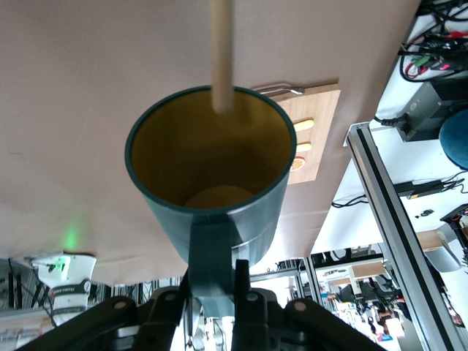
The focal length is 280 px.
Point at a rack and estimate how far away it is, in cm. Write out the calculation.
Pixel: (223, 55)
Opposite edges: (211, 56), (232, 56)
Size in pixels = 232 − 211 = 21 px
Real size ≈ 3.0 cm
Depth = focal length × real size ÷ size in pixels = 280 × 3.0 ÷ 21 = 40.0 cm
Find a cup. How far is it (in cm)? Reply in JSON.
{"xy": [208, 186], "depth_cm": 21.8}
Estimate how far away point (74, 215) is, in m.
0.79
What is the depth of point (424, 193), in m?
0.95
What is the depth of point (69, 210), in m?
0.76
